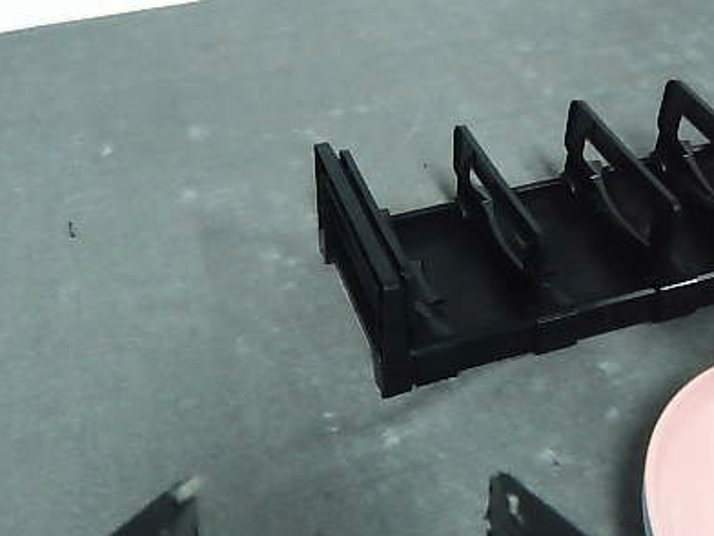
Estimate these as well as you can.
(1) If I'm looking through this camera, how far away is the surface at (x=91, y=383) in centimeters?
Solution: 43.1 cm
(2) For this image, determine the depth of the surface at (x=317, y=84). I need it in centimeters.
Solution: 63.6 cm
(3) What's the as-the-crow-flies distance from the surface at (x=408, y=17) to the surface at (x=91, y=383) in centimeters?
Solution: 42.7 cm
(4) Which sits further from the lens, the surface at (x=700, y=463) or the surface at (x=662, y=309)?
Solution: The surface at (x=662, y=309)
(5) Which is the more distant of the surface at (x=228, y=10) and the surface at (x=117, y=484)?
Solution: The surface at (x=228, y=10)
